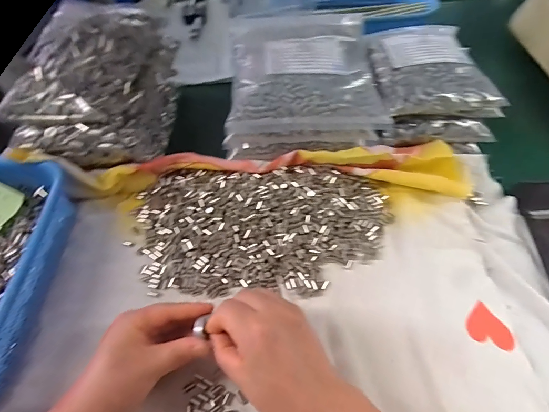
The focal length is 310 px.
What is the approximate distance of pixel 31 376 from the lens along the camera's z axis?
0.983 feet

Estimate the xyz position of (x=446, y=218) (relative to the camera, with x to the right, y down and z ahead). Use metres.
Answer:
(0.202, 0.014, 0.375)

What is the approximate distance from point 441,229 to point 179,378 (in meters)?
0.324

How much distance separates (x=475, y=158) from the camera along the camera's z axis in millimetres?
423

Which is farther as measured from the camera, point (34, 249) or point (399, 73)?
point (399, 73)

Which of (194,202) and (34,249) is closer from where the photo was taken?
(34,249)

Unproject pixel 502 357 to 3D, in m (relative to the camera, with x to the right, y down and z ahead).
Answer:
(0.218, 0.145, 0.306)

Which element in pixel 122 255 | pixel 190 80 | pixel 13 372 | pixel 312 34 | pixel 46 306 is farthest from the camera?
pixel 190 80

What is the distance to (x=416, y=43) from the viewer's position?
422 millimetres

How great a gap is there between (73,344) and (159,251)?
134 mm

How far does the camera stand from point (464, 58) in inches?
16.10

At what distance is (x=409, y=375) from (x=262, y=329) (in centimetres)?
17.3

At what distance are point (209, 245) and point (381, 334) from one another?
8.06 inches

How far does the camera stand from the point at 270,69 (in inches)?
14.80

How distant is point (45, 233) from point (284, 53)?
339 mm

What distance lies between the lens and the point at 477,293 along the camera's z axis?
337 millimetres

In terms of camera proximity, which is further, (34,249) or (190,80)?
(190,80)

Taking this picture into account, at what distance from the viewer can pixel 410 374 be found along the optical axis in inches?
11.66

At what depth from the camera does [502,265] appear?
0.351 meters

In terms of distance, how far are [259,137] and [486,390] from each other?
34.6 centimetres

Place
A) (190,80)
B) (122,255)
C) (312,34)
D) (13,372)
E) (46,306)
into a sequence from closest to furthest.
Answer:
1. (13,372)
2. (46,306)
3. (122,255)
4. (312,34)
5. (190,80)

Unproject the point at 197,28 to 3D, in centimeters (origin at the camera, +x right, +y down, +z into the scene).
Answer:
(-15.0, -34.4, 60.6)

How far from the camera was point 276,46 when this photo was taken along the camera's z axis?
0.397 m
